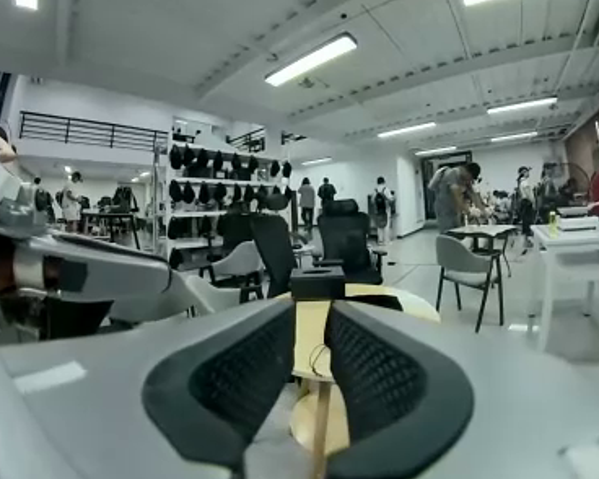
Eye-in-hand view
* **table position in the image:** (316,346)
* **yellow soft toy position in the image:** Not in frame
